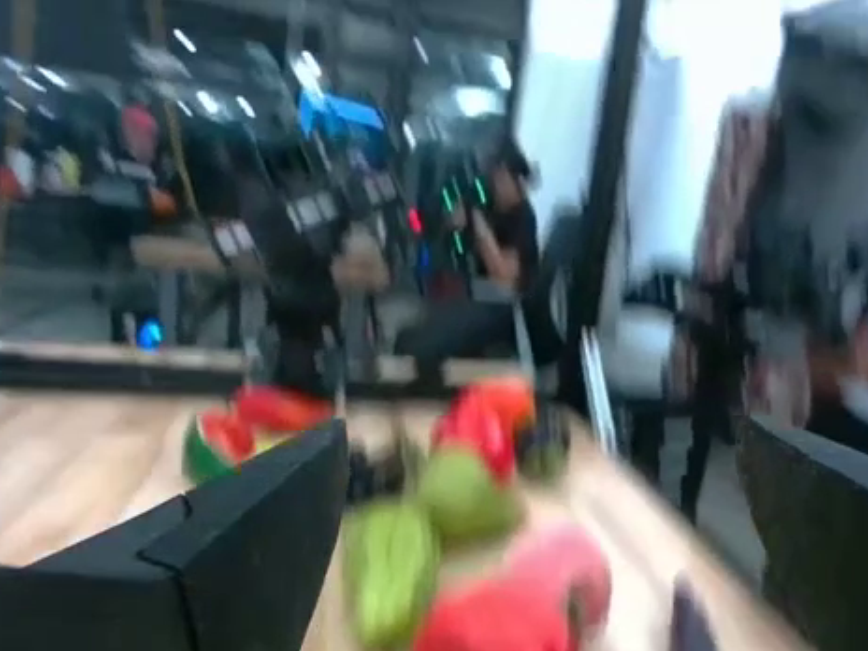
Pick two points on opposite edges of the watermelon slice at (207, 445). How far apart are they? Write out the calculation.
Physical size ≈ 6.5 cm
Edges: (183, 455), (249, 429)
Size in the image = √((249 − 183)² + (455 − 429)²) = 71 px
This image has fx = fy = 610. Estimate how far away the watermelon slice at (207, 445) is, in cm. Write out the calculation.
Distance = focal length × physical size / size in the image = 610 × 6.5 / 71 = 55.8 cm
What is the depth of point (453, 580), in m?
0.436
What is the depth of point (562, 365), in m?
0.855
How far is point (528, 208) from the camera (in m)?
2.618
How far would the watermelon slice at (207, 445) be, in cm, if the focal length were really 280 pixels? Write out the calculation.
Distance = focal length × physical size / size in the image = 280 × 6.5 / 71 = 25.6 cm
